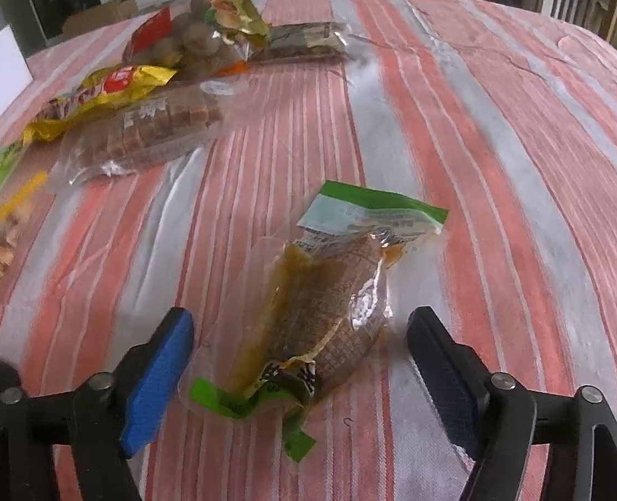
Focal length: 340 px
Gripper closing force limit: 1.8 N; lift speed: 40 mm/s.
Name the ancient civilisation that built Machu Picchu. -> The Inca
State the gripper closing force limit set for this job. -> 1.8 N
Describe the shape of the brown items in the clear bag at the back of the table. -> Round, like small balls
Tell me how far into the scene the spot near <521, 145> sits, measured from the camera. [centimetres] Answer in a sentence. -> The camera is 17.9cm from the spot near <521, 145>.
Determine whether the spot near <153, 129> or the round brown balls near <191, 41> is closer to the camera. Answer in a sentence. -> The spot near <153, 129> is closer.
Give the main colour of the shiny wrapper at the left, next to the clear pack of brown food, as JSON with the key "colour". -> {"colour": "yellow"}
camera to the green-topped vacuum pack near <328, 299> distance pls
[centimetres] Answer in a sentence. -> The green-topped vacuum pack near <328, 299> sits about 10.5cm away.
Can you measure the green-topped vacuum pack near <328, 299> to point <60, 351>? [centimetres] Tell me briefly. -> Around 12.3cm.
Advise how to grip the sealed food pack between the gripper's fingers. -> Gently, around its firm middle
